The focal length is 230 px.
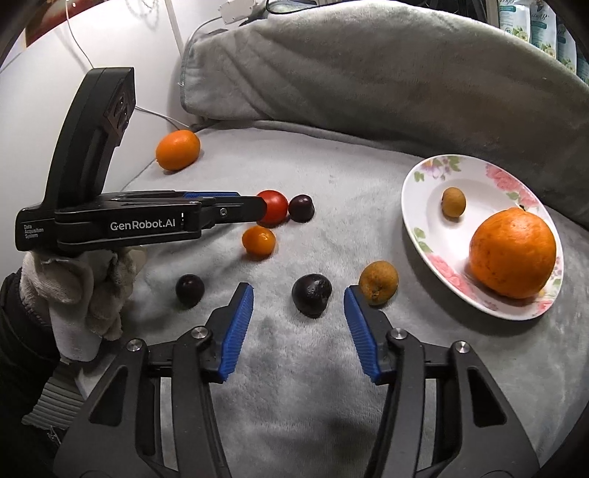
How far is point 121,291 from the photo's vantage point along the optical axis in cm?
11.9

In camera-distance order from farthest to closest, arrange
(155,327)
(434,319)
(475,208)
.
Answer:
(475,208) → (155,327) → (434,319)

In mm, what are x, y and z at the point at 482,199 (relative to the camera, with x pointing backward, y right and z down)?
(-174, 192, -33)

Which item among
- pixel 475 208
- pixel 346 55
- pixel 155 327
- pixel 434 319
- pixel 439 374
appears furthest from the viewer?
pixel 346 55

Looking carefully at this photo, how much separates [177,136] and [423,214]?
0.34 m

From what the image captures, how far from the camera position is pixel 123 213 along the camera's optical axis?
0.267ft

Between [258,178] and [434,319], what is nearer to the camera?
[434,319]

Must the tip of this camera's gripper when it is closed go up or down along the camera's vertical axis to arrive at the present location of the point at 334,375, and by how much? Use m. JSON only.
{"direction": "down", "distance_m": 0.049}

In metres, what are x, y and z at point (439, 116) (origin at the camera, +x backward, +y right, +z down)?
(-0.192, 0.161, -0.130)

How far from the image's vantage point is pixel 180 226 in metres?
0.10

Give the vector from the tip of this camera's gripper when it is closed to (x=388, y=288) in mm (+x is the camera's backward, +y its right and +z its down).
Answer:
(-2, 57, -1)

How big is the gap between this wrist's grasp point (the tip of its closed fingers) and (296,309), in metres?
0.03

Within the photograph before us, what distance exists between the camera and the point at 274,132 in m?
0.34

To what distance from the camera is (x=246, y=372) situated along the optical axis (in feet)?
0.40

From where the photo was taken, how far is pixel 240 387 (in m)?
0.12

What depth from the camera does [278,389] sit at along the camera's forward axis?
0.11m

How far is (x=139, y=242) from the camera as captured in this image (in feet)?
0.29

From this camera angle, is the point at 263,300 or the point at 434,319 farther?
the point at 263,300

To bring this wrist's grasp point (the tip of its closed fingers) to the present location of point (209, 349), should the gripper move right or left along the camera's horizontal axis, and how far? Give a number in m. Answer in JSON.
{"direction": "left", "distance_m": 0.032}

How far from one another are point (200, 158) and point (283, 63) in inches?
7.65

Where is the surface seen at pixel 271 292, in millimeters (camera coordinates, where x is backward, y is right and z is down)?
(-163, -18, 45)

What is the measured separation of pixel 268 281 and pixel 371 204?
0.12 metres

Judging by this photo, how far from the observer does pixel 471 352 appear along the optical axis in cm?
5.6

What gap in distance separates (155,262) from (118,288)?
0.09 m

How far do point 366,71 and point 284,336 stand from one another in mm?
272

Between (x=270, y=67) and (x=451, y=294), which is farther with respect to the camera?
(x=270, y=67)

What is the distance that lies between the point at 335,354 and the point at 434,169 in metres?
0.19
